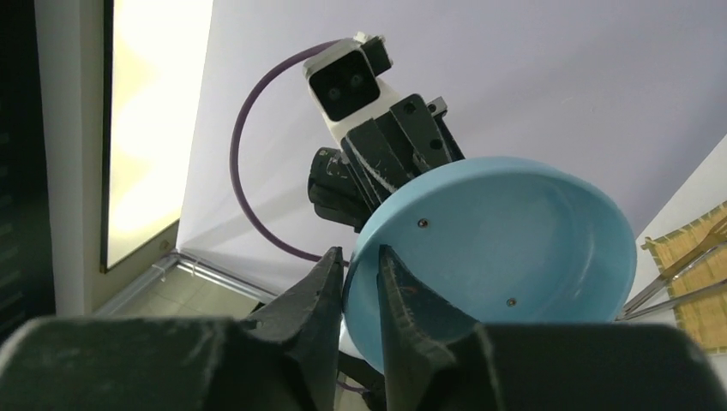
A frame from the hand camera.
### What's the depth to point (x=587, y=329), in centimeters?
3.3 cm.

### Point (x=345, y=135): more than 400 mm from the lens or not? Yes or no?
No.

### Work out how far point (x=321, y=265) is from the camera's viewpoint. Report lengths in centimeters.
11.6 cm.

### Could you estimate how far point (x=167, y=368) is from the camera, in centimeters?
3.1 cm.

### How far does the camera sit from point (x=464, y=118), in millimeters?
699 mm.

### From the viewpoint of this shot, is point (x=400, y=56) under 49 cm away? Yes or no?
No.

